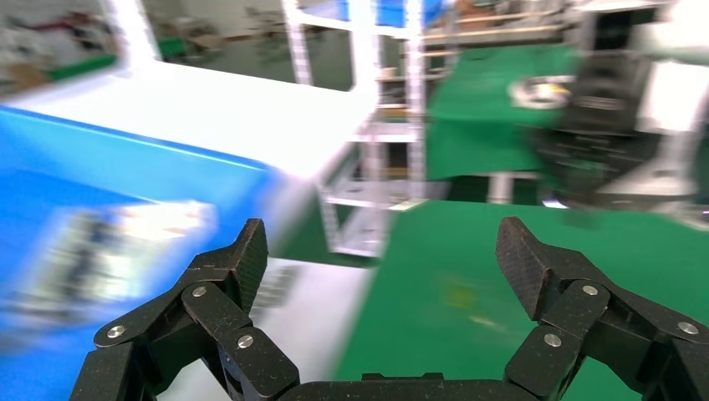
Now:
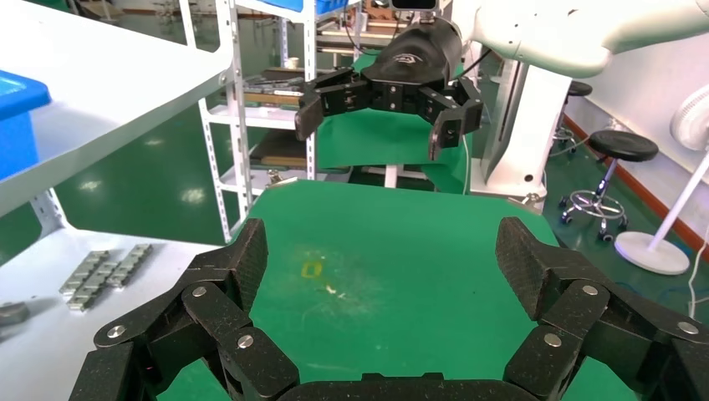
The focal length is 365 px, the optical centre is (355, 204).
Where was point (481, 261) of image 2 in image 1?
[647, 289]
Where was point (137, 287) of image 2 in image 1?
[291, 307]
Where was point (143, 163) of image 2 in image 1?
hidden
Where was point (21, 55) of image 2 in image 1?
[209, 120]
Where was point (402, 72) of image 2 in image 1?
[598, 119]
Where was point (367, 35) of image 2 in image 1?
[459, 34]
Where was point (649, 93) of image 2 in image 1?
out of view
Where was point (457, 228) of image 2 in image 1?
[610, 249]
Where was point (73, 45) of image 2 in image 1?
[243, 105]
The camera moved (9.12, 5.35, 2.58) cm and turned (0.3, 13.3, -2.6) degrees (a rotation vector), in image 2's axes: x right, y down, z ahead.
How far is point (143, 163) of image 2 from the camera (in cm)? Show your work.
Same point in image 1: hidden, so can't triangulate
Depth ≈ 252.0 cm
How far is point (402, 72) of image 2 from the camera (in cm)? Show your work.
Same point in image 1: (598, 119)
Lens distortion: small
With the camera's turn undone = (598, 119) rotated by (-0.3, -13.3, 2.6) degrees = (493, 139)
Parallax in x = 493 - 402 = 91 px
Pixels from centre = 493 - 355 = 138 px
Depth = (focal length * move right - pixels from centre * move ahead) / parallax = (365 * 9.12 - 138 * 2.58) / 91 = (3328.8 - 356.04) / 91 = 2972.76 / 91 = 32.7 cm
